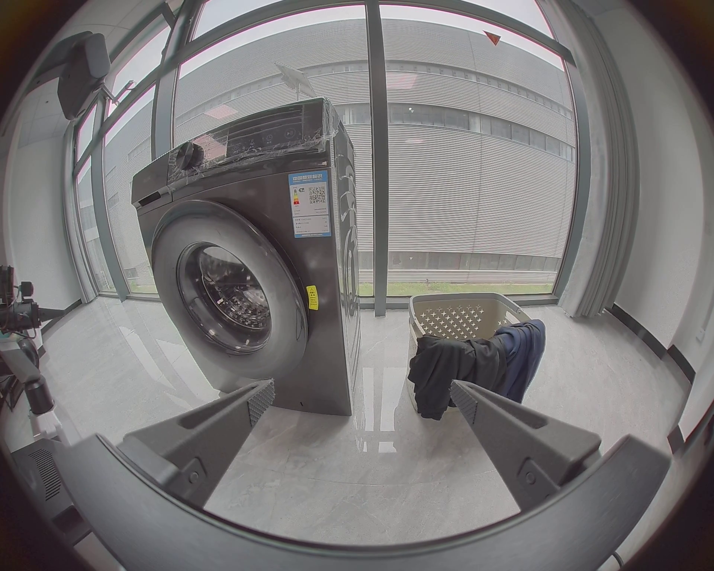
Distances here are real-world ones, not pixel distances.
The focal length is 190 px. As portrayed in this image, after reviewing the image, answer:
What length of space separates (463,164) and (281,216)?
3.525 ft

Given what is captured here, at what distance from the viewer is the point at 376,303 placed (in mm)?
1103

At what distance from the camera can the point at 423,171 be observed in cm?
92.7

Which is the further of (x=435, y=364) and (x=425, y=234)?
(x=425, y=234)

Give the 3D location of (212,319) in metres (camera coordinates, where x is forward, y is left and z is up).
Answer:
(0.490, 0.430, -0.101)

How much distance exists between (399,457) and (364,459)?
0.347ft

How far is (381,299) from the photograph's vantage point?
109.4 centimetres

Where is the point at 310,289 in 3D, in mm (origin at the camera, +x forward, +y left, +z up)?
(369, 91, -7)

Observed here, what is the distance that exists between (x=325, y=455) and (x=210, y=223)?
2.208ft

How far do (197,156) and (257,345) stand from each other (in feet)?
1.479

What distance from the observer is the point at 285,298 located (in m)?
0.341

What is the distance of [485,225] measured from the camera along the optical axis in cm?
102.2

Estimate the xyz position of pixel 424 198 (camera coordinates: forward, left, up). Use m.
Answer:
(0.990, -0.373, 0.484)

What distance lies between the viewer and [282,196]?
0.296m

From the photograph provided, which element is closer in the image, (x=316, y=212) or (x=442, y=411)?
(x=316, y=212)

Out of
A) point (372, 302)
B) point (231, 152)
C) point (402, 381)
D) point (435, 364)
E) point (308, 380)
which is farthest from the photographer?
point (372, 302)

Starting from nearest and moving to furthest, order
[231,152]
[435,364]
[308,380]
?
[231,152]
[435,364]
[308,380]

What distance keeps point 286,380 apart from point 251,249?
399mm

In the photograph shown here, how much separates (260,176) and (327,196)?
0.407ft

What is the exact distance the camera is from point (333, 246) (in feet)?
1.085

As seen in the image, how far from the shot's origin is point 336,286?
0.364 meters

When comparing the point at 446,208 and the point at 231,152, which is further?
the point at 446,208

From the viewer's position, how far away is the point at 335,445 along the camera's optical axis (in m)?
0.491
